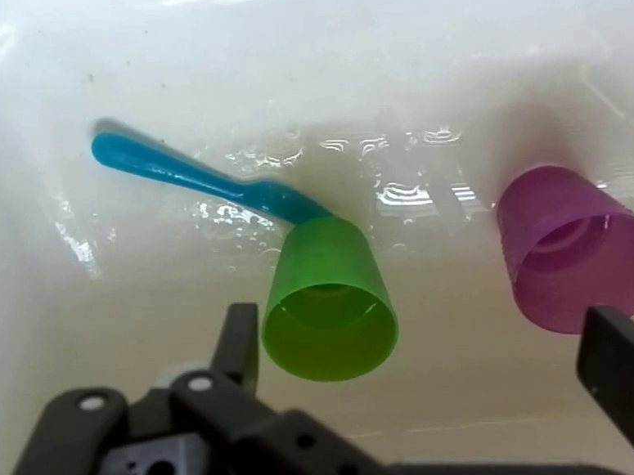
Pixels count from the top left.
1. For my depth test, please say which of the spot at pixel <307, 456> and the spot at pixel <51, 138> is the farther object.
the spot at pixel <51, 138>
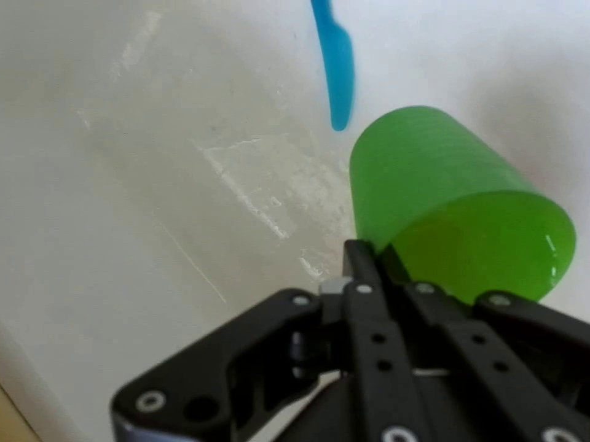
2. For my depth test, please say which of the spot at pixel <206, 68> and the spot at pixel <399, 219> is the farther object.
the spot at pixel <206, 68>
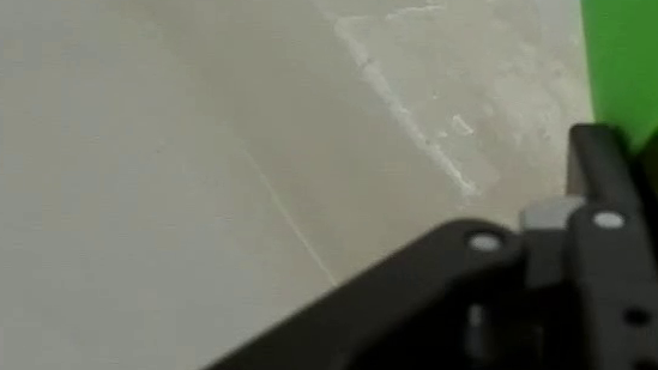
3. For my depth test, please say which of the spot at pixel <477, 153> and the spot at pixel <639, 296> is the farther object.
the spot at pixel <477, 153>
